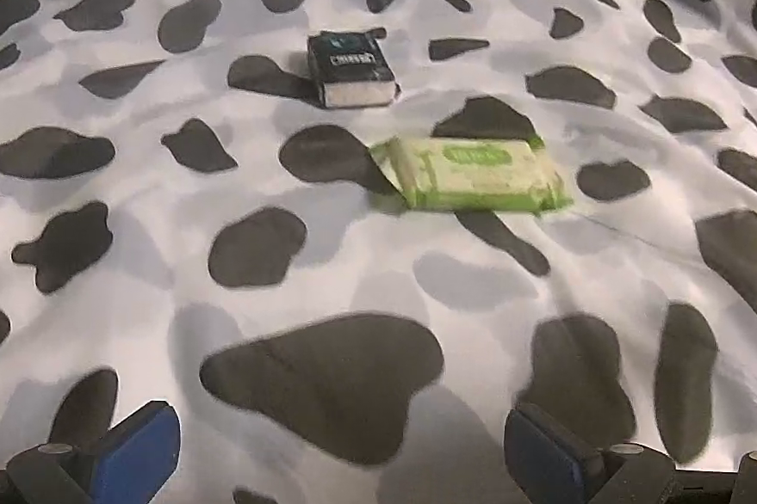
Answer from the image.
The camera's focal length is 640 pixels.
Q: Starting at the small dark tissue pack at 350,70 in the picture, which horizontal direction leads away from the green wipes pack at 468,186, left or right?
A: left
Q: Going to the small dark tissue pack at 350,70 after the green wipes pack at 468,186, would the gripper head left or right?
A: left
